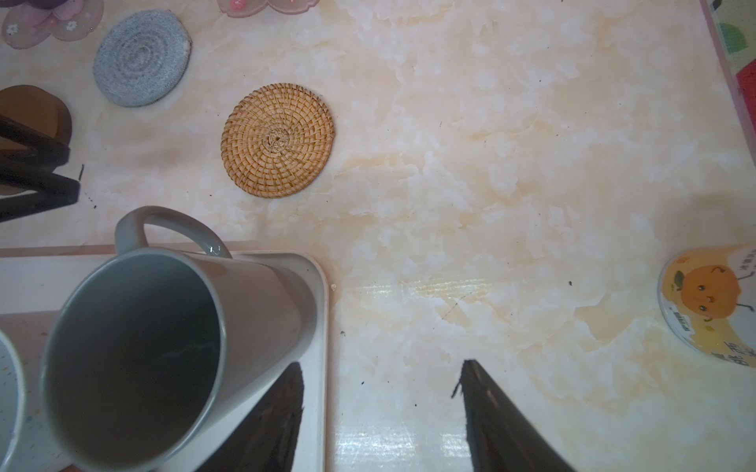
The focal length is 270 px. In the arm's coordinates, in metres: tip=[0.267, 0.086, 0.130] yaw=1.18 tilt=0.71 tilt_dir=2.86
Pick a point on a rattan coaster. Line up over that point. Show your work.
Rattan coaster: at (279, 131)
Spot straight below the gripper: (392, 329)
Gap right in the picture ≈ -0.102 m
Gap up in the picture ≈ 0.164 m
Picture right, in the arm's axes = (cos(yaw), sin(yaw)) = (cos(1.18), sin(1.18)) = (0.381, 0.925)
Picture up, in the arm's axes = (-sin(yaw), cos(yaw)) = (-0.925, 0.381)
Move = gap right · picture right + gap up · picture up = -0.102 · (0.381, 0.925) + 0.164 · (-0.925, 0.381) = (-0.191, -0.032) m
Target = tip + move = (0.267, 0.086) + (-0.191, -0.032) = (0.076, 0.054) m
Length of the move = √((-0.191)² + (-0.032)²) = 0.194 m
Already lined up (within 0.02 m)? 0.194 ≥ 0.02, so no
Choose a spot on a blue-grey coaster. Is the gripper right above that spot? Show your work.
Blue-grey coaster: at (143, 53)
Spot straight below the gripper: (392, 329)
Gap right in the picture ≈ -0.258 m
Gap up in the picture ≈ 0.257 m
Picture right, in the arm's axes = (cos(yaw), sin(yaw)) = (cos(1.18), sin(1.18)) = (0.381, 0.925)
Picture up, in the arm's axes = (-sin(yaw), cos(yaw)) = (-0.925, 0.381)
Move = gap right · picture right + gap up · picture up = -0.258 · (0.381, 0.925) + 0.257 · (-0.925, 0.381) = (-0.336, -0.141) m
Target = tip + move = (0.267, 0.086) + (-0.336, -0.141) = (-0.069, -0.055) m
Length of the move = √((-0.336)² + (-0.141)²) = 0.364 m
Lined up (within 0.02 m)? 0.364 ≥ 0.02, so no
